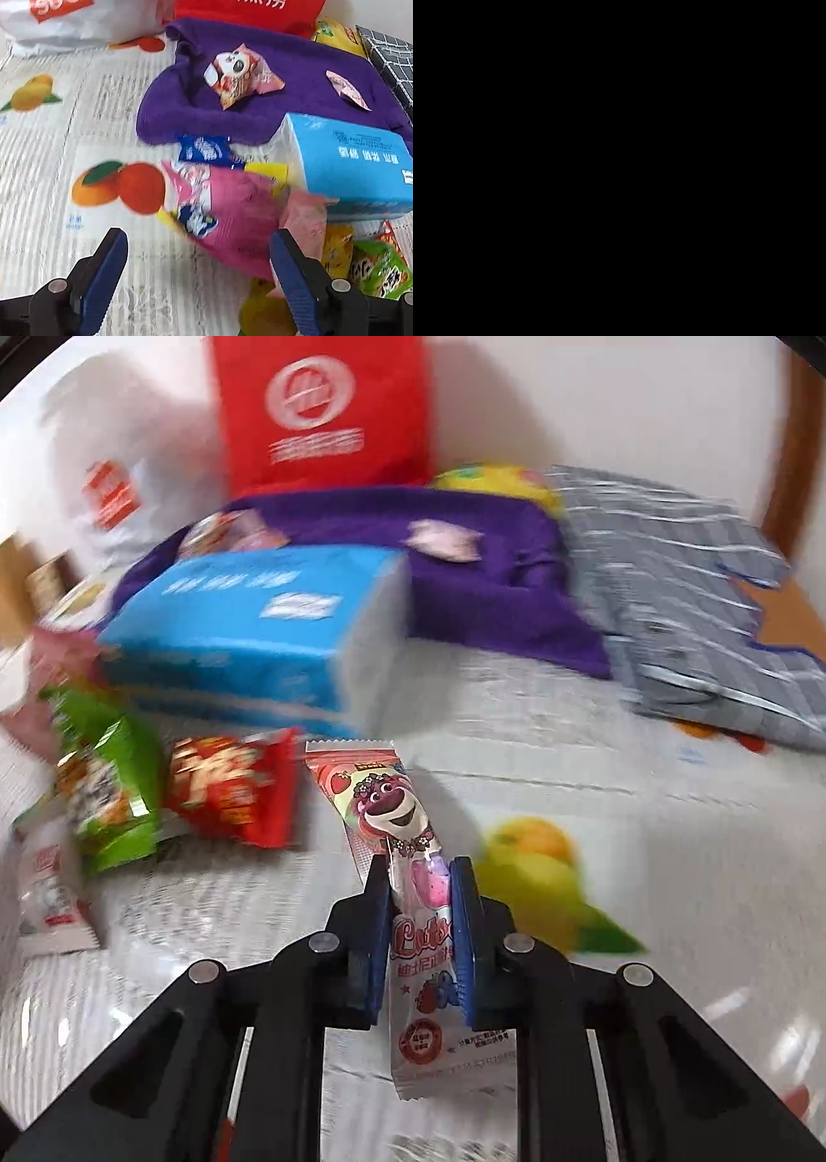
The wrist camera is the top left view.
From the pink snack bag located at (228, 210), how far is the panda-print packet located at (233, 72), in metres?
~0.157 m

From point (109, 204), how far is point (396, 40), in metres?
~0.631 m

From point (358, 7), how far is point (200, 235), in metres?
~0.590 m

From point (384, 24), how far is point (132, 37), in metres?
~0.574 m

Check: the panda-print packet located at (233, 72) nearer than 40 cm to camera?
yes

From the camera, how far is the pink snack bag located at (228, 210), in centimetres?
~16.3 cm

